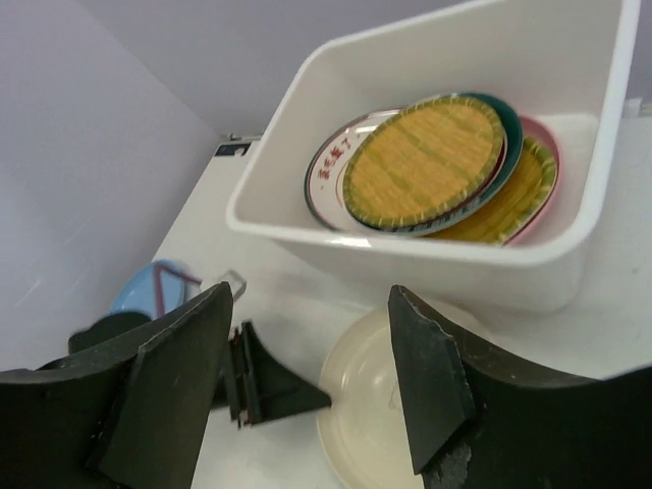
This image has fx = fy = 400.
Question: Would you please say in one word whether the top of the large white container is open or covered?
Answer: Open

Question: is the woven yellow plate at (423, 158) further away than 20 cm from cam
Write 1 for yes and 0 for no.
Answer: 1

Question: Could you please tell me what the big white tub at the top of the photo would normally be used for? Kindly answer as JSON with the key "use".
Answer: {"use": "holding or storing items"}

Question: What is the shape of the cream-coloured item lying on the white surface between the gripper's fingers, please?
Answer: Round and flat, like a disc

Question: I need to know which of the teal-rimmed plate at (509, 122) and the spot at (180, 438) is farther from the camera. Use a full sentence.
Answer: Of the teal-rimmed plate at (509, 122) and the spot at (180, 438), the one with the larger depth is the teal-rimmed plate at (509, 122).

